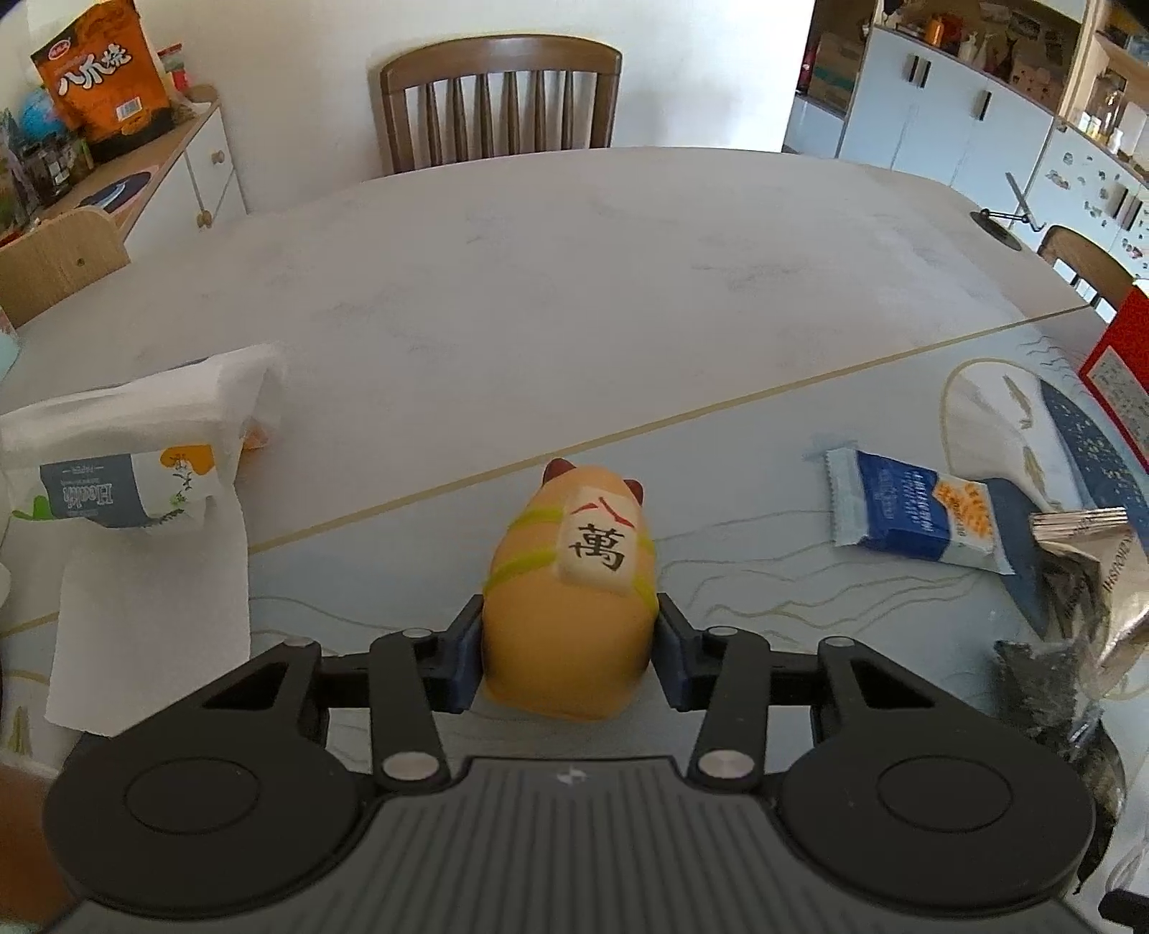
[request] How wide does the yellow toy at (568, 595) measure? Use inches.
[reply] ~1.6 in.
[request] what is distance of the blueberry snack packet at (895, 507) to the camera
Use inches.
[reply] ~7.3 in.
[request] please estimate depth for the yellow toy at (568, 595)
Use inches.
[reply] ~4.6 in.
